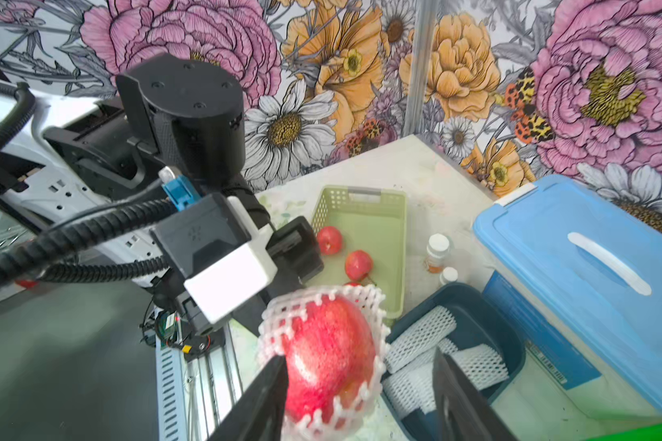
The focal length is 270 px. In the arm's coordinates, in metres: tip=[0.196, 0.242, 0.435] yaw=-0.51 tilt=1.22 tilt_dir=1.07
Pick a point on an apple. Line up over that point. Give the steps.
Apple: pixel (329, 355)
Going straight down, the gripper lands at: (363, 399)
Gap right in the picture ≈ -0.017 m
Gap up in the picture ≈ 0.014 m
Picture right, in the arm's axes = (cos(yaw), sin(yaw)) = (cos(-0.51), sin(-0.51)) = (0.873, -0.488)
Picture up, in the arm's axes = (-sin(yaw), cos(yaw)) = (0.488, 0.873)
Move = gap right × picture right + gap up × picture up = -0.017 × (0.873, -0.488) + 0.014 × (0.488, 0.873) = (-0.008, 0.021) m
New position = tip + move = (0.196, 0.242) + (-0.008, 0.021) = (0.188, 0.263) m
Length of the move = √((-0.008)² + 0.021²) = 0.022 m
Lined up before the move (within 0.02 m)? 0.022 ≥ 0.02, so no
